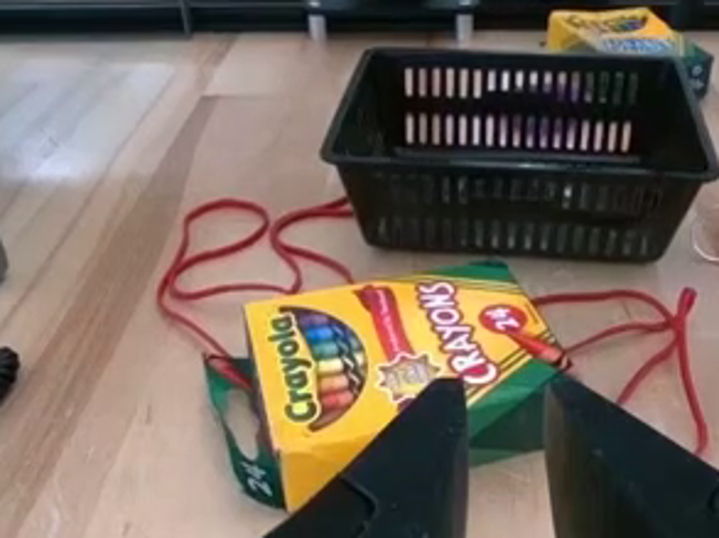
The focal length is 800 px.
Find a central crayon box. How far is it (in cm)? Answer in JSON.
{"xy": [357, 345], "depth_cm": 26.0}
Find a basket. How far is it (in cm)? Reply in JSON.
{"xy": [509, 190], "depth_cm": 31.5}
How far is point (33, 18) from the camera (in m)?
0.587
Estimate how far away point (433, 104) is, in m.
0.399
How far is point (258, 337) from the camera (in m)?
0.262
